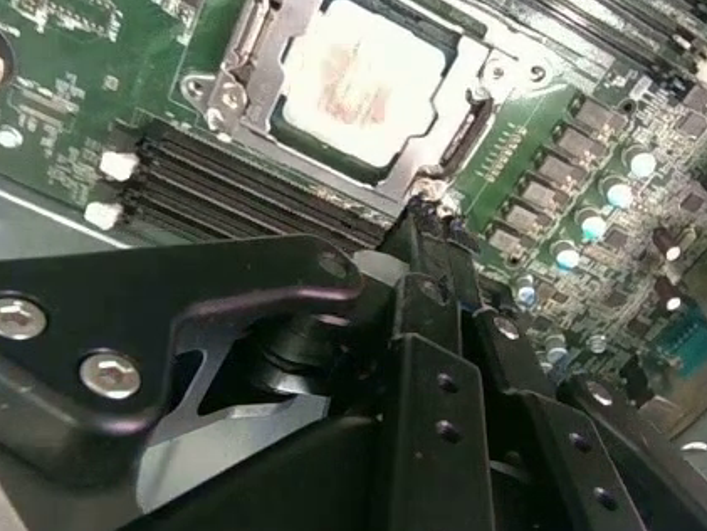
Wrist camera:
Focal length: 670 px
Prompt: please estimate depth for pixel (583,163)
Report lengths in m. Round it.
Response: Somewhere near 0.22 m.

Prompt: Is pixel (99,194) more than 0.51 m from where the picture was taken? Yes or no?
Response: No.

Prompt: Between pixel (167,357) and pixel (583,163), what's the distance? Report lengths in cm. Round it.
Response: About 18 cm, straight-line.

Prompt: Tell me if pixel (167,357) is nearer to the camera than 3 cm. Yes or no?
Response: No.

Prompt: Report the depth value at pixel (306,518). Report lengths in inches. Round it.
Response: Looks like 3 in.

